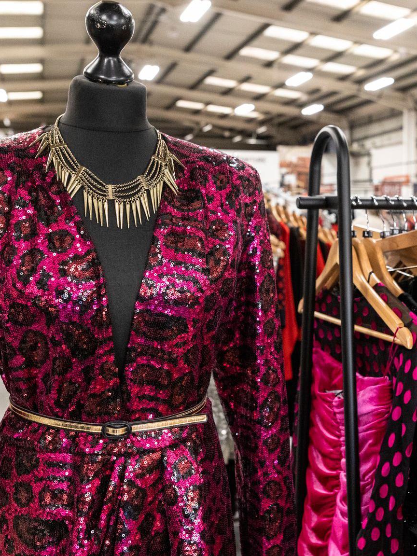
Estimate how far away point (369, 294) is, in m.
1.485
